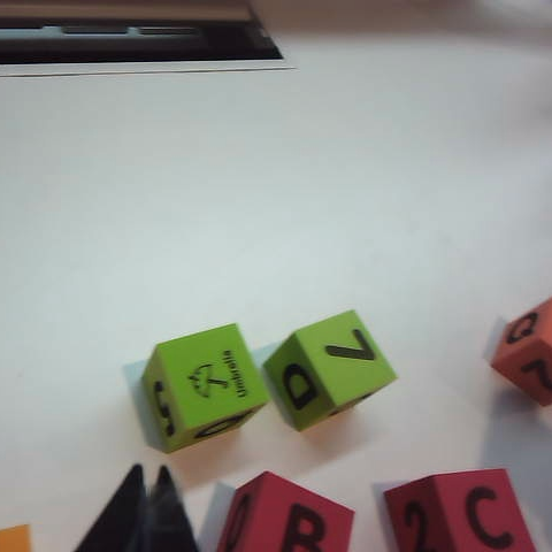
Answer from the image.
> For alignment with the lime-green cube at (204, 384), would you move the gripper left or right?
Right.
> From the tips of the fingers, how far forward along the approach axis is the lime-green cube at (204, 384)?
15.6 cm.
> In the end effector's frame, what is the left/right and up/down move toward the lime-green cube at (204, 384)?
1.0 cm to the right, 11.0 cm down.
